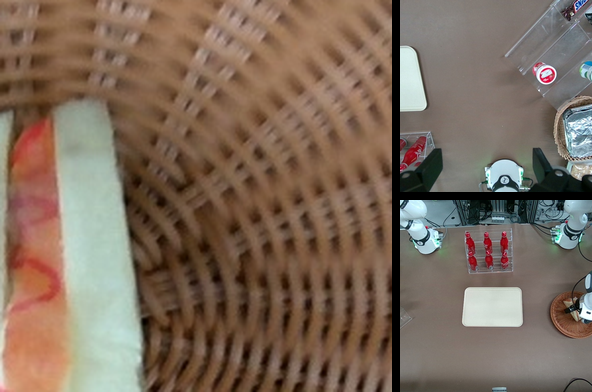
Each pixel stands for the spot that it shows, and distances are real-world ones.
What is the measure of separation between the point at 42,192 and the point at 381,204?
79 millimetres

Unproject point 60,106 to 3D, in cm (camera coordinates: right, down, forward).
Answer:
(-2.9, -1.8, 16.2)

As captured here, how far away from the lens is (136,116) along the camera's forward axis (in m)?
0.169

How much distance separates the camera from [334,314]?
0.181 metres

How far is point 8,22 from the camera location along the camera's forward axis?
0.163 meters

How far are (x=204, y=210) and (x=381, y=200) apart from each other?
39 mm

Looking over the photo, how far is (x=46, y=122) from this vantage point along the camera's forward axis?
152mm

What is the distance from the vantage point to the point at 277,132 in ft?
0.566

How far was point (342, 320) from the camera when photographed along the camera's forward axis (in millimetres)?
182

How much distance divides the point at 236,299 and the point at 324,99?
0.048 meters

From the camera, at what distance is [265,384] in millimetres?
183

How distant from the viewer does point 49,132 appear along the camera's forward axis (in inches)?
5.88

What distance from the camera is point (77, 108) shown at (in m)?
0.158

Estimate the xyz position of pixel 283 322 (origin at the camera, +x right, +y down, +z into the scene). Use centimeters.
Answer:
(2.1, 3.0, 18.2)

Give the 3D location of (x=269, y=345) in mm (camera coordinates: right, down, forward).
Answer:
(18, 36, 183)

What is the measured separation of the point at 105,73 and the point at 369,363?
3.62 inches

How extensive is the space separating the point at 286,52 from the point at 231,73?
0.012m
